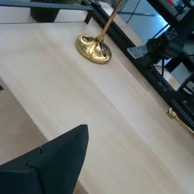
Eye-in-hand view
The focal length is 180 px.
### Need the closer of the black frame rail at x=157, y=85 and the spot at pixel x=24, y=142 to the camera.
the spot at pixel x=24, y=142

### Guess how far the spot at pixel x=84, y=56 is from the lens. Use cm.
29.6 centimeters

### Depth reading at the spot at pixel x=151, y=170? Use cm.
22.2 centimeters

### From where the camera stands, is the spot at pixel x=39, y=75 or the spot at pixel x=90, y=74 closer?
the spot at pixel x=39, y=75

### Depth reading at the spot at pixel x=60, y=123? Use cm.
21.0 centimeters

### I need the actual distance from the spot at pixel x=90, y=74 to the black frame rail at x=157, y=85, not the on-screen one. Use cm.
37.9 centimeters

